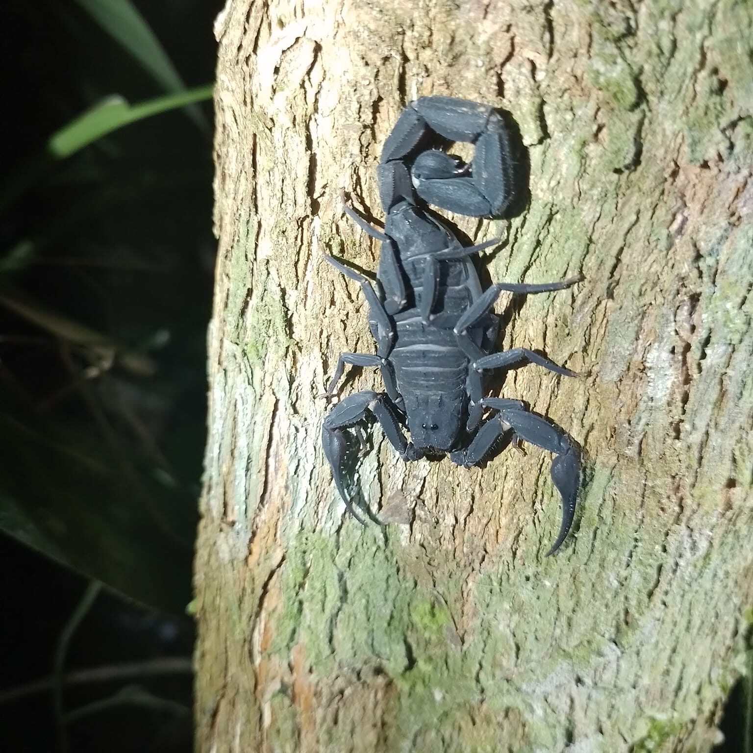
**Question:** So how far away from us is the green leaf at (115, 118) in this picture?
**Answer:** 170 millimeters.

